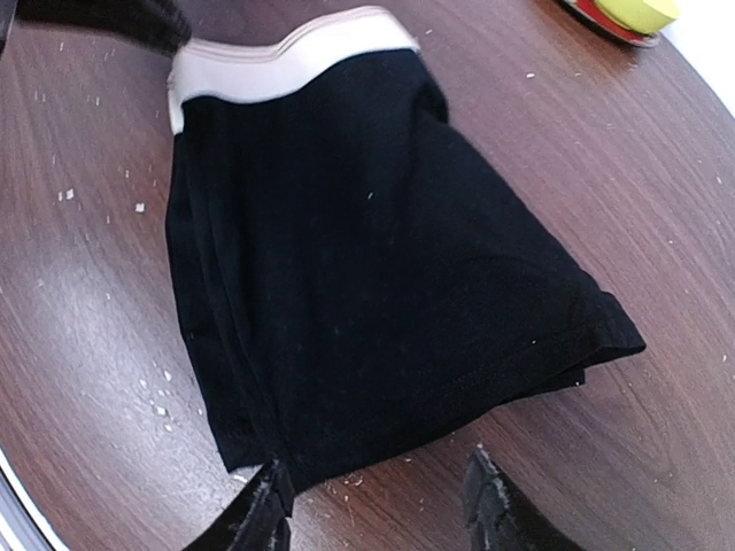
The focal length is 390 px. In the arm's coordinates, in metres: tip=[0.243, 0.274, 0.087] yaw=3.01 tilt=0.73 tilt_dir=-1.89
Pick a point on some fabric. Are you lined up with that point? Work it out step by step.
Fabric: at (373, 295)
Spot straight below the gripper: (353, 445)
Offset right in the image ≈ 0.008 m
Offset up in the image ≈ 0.067 m
Image right, in the arm's axes = (cos(yaw), sin(yaw)) = (cos(3.01), sin(3.01)) = (-0.991, 0.131)
Image up, in the arm's axes = (-sin(yaw), cos(yaw)) = (-0.131, -0.991)
Move = offset right × image right + offset up × image up = 0.008 × (-0.991, 0.131) + 0.067 × (-0.131, -0.991) = (-0.017, -0.065) m
Target = tip + move = (0.243, 0.274) + (-0.017, -0.065) = (0.226, 0.209) m
Length of the move = √((-0.017)² + (-0.065)²) = 0.067 m
Lined up (within 0.02 m)? 0.067 ≥ 0.02, so no
